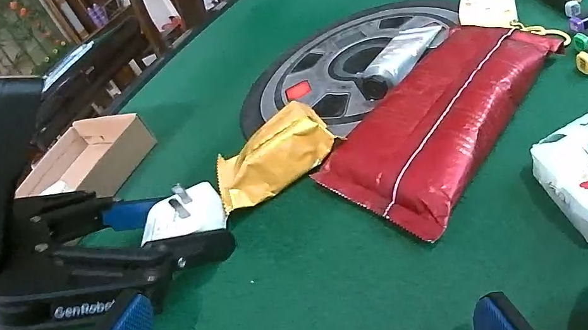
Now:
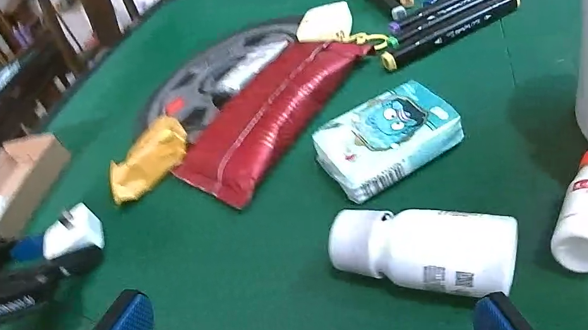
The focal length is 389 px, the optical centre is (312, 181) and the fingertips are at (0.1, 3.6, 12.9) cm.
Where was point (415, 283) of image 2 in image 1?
out of view
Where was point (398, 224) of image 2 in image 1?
out of view
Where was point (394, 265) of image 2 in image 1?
out of view
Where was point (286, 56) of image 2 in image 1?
[456, 42]
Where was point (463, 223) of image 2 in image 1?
out of view
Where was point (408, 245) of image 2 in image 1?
out of view
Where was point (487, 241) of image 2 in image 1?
out of view
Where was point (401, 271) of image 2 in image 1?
out of view
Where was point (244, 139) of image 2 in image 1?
[426, 142]
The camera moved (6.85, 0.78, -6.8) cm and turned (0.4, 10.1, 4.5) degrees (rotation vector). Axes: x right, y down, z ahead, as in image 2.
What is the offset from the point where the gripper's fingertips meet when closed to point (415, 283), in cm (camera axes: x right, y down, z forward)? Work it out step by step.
In image 1: out of view, so can't triangulate
Depth ~ 15.3 cm
Right of the camera ~ 4.3 cm
Down from the camera ~ 4.2 cm
From the fingertips = (right, down, depth) - fingertips = (4.3, 4.2, 15.3) - (0.1, 3.6, 12.9) = (4.2, 0.6, 2.4) cm
Would the fingertips close on that exact spot? no
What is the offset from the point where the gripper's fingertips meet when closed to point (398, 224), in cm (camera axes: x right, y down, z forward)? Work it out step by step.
In image 1: out of view, so can't triangulate
Depth ~ 15.8 cm
Right of the camera = (x - centre x) * depth / focal length = (398 - 312) * 15.8 / 389 = 3.5 cm
Down from the camera = (y - centre y) * depth / focal length = (224 - 181) * 15.8 / 389 = 1.7 cm
From the fingertips = (right, down, depth) - fingertips = (3.5, 1.7, 15.8) - (0.1, 3.6, 12.9) = (3.4, -1.9, 2.9) cm
Would the fingertips close on that exact spot? no
